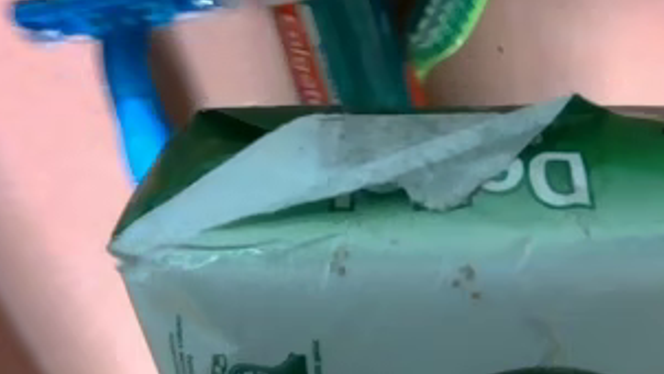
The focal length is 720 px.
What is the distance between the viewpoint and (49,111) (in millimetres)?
168

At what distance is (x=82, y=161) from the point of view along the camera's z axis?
17.2 centimetres

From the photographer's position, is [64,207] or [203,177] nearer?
[203,177]

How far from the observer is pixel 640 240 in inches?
2.06

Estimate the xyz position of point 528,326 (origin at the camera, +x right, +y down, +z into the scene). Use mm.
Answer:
(16, 11, 55)

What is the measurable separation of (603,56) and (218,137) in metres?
0.108

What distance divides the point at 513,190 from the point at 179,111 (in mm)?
118

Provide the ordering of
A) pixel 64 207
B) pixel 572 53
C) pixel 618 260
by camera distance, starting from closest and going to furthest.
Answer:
1. pixel 618 260
2. pixel 572 53
3. pixel 64 207

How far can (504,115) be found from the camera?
0.212 feet

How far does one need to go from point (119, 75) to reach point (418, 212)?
11.6 centimetres

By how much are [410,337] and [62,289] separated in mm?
146

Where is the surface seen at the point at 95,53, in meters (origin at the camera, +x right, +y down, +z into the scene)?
(-0.049, -0.028, 0.162)

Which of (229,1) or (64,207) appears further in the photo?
(64,207)

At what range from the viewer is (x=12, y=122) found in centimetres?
17.0

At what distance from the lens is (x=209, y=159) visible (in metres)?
0.067

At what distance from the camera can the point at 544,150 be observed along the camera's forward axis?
61mm

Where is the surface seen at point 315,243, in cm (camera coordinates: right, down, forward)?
(-0.1, 0.4, 5.6)

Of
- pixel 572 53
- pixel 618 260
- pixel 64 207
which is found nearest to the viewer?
pixel 618 260

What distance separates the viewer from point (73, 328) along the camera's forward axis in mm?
188

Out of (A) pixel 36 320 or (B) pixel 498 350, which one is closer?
(B) pixel 498 350

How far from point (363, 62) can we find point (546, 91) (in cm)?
4.4

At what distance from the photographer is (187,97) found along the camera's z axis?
0.163 meters

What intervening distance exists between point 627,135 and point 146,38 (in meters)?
0.119
